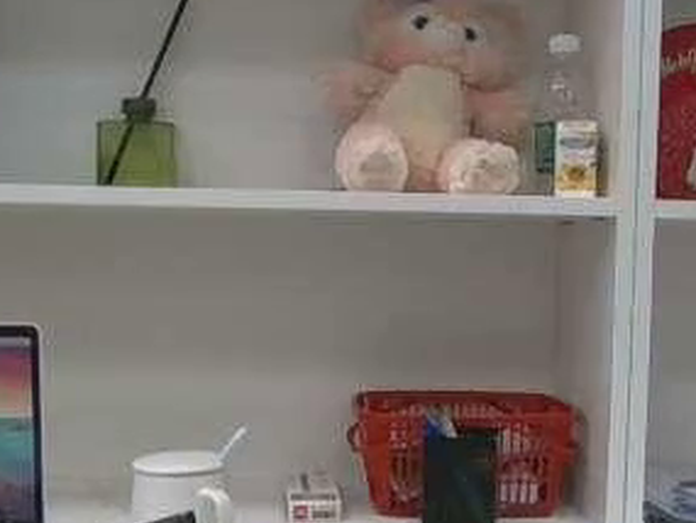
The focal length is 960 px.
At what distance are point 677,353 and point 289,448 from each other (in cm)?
50.6

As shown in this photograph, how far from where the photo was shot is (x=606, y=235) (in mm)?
986

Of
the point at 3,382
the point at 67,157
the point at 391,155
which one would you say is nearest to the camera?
the point at 3,382

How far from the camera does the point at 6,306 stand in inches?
46.30

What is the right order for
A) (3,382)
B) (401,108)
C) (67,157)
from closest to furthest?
(3,382), (401,108), (67,157)

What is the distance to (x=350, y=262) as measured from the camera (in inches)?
46.67

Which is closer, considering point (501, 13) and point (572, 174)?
point (572, 174)

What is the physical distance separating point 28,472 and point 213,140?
0.471 m

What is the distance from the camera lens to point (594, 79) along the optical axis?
3.412ft

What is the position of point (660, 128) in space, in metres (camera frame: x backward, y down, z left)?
(-1.114, -0.154, -0.365)

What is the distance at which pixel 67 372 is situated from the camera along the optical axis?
46.37 inches

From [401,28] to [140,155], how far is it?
1.107 feet

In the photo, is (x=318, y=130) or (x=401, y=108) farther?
(x=318, y=130)

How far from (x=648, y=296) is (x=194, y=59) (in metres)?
0.605

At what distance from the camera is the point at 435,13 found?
1.094 meters

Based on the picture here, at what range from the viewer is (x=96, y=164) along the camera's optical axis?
46.26 inches

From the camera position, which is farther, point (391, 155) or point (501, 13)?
point (501, 13)

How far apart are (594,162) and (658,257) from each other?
10.78 inches

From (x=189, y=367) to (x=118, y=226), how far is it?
0.634 feet

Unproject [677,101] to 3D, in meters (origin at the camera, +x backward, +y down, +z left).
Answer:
(-1.103, -0.184, -0.381)

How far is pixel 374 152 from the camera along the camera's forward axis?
0.968 metres

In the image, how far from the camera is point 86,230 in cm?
117.8

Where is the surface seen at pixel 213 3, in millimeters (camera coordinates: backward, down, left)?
(-1177, -310, 161)
